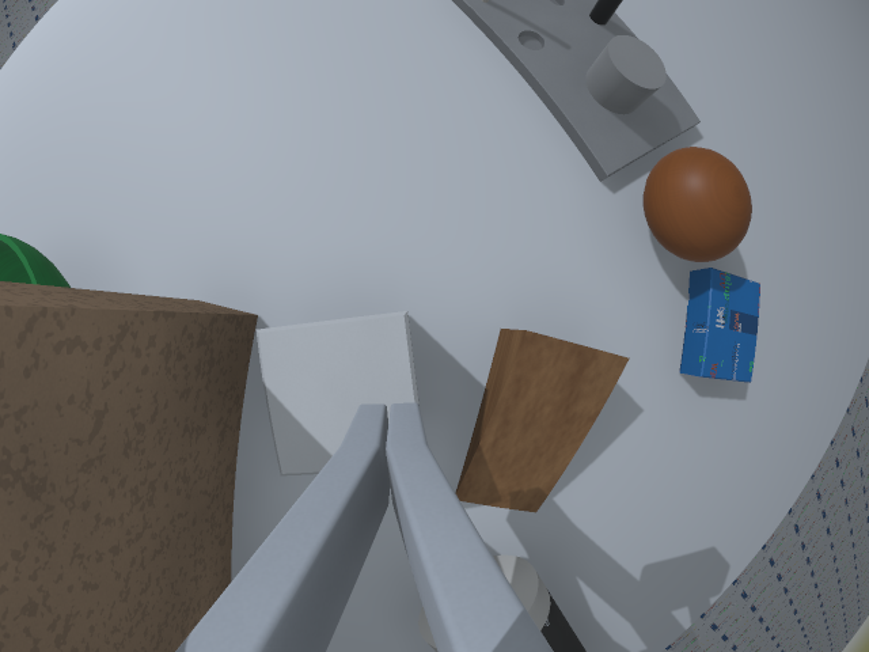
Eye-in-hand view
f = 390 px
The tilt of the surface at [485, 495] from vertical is 64 deg.
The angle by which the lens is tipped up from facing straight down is 4 deg.
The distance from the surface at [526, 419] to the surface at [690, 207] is 11 cm.
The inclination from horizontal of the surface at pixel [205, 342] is 90 deg.
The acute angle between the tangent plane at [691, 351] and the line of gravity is 0 deg.
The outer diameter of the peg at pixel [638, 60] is 3 cm.
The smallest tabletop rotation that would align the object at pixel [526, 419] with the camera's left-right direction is 76 deg.
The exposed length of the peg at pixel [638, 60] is 3 cm.
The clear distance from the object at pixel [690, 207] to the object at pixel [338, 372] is 12 cm.
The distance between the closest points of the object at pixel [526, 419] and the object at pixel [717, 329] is 6 cm.
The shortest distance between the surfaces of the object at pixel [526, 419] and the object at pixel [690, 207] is 6 cm.
